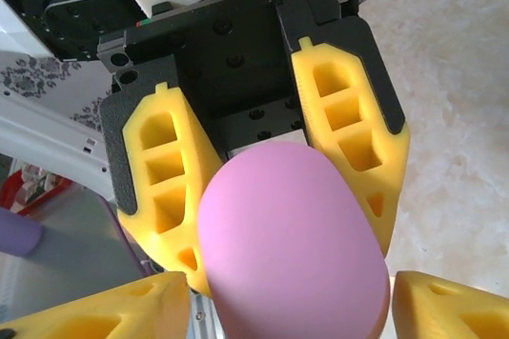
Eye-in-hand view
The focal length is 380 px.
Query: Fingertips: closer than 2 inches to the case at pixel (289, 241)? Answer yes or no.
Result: Yes.
